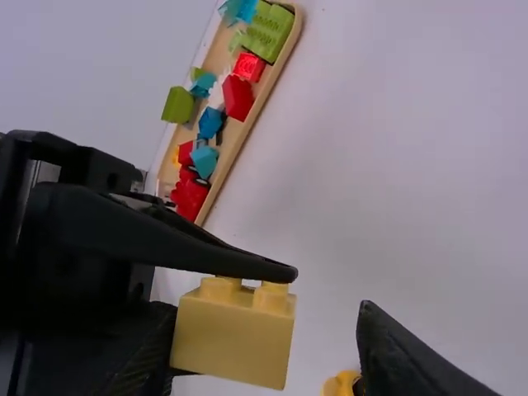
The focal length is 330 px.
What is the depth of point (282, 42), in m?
0.360
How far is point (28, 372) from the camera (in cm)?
9.6
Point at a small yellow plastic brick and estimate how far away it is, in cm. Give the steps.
Pixel: (233, 330)
Edge pixels: (177, 321), (290, 338)
Apparent size = √((290 − 177)² + (338 − 321)²) = 114 px
Physical size ≈ 3.2 cm
Distance from the camera = focal length × physical size ÷ apparent size = 330 × 3.2 ÷ 114 = 9.3 cm
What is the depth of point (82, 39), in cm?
61.9
